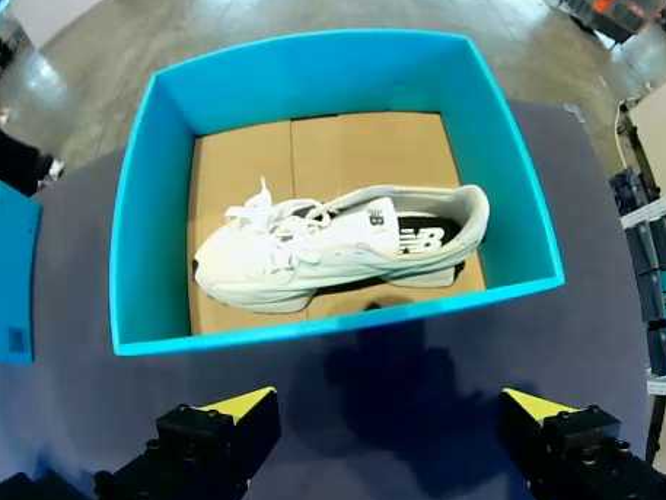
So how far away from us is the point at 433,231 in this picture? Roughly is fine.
About 30 cm from the camera.

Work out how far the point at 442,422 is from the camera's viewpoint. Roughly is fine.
That's 29 cm.

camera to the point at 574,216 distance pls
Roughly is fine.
I'd estimate 36 cm.

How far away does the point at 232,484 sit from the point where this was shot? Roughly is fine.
It's about 7 cm away.

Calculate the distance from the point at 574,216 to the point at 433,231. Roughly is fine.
27 cm or so.

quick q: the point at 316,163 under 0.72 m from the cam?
Yep.

